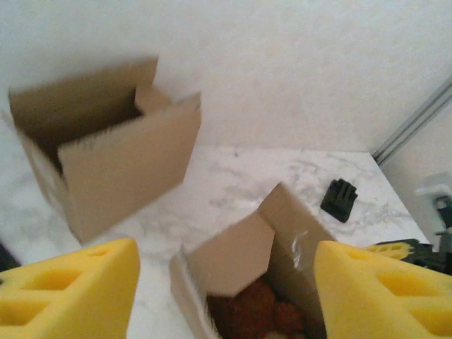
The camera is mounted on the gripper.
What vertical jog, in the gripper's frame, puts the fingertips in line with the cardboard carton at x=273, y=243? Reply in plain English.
For the arm to point straight at the cardboard carton at x=273, y=243, its up/down shift in the gripper's frame is 190 mm down.

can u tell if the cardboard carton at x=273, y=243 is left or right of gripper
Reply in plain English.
Aligning the TCP with the cardboard carton at x=273, y=243 requires a shift to the right.

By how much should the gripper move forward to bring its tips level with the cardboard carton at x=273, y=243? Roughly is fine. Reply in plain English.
The approach depth from the fingertips to the cardboard carton at x=273, y=243 is about 198 mm.

